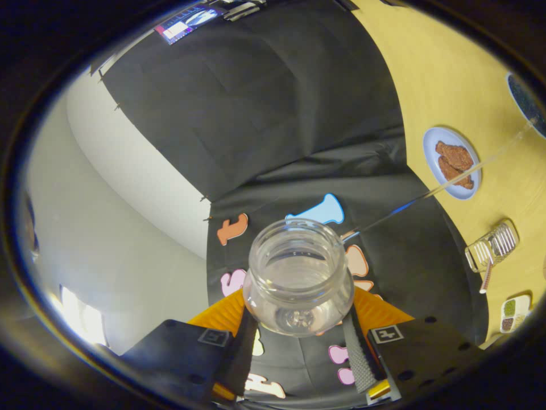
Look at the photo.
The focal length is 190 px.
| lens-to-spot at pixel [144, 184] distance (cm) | 139.9 |
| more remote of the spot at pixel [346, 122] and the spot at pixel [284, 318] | spot at pixel [346, 122] |
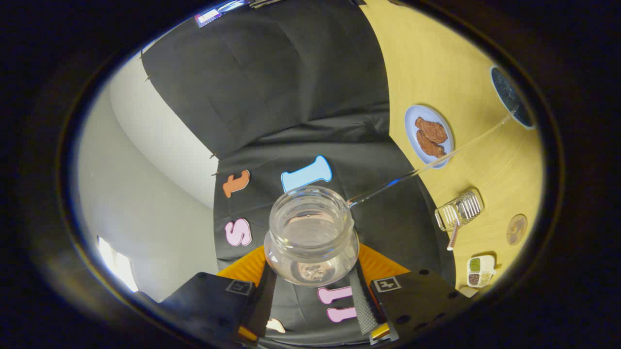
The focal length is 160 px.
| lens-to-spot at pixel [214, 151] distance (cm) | 125.3 |
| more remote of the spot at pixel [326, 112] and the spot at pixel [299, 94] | spot at pixel [326, 112] |
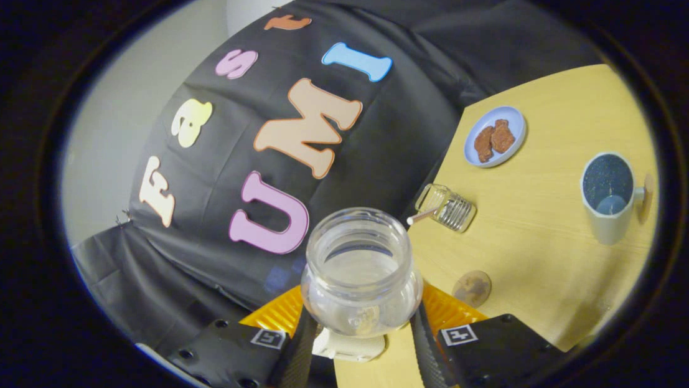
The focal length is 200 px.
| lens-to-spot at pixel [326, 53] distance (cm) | 70.1 |
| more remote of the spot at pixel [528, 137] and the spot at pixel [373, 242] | spot at pixel [528, 137] |
